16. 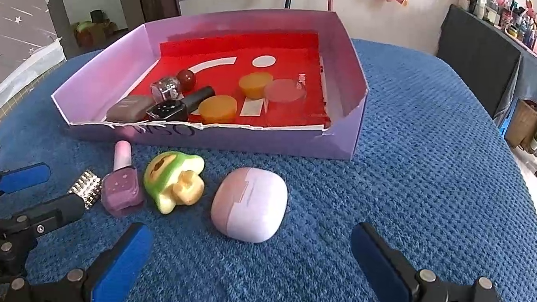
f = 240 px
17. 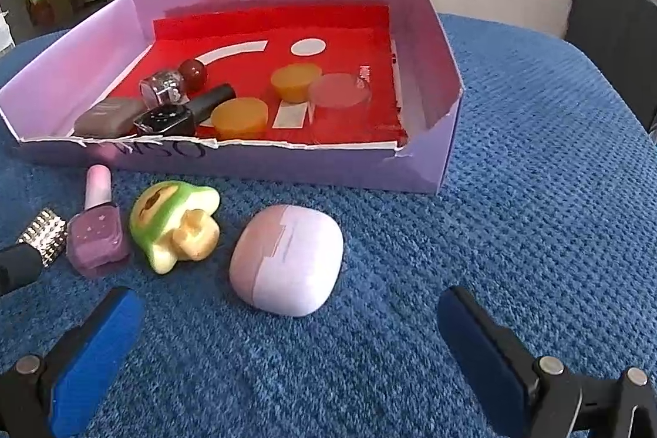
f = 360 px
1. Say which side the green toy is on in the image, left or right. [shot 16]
left
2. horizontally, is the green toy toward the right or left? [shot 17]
left
